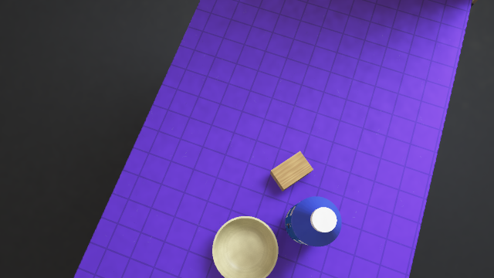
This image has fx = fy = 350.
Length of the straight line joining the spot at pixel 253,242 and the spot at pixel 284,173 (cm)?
approx. 12.5 centimetres
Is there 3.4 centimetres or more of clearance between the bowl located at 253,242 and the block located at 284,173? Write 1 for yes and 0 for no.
1
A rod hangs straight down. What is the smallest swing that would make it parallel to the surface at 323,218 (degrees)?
approx. 90°
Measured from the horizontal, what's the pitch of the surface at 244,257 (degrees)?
approx. 0°
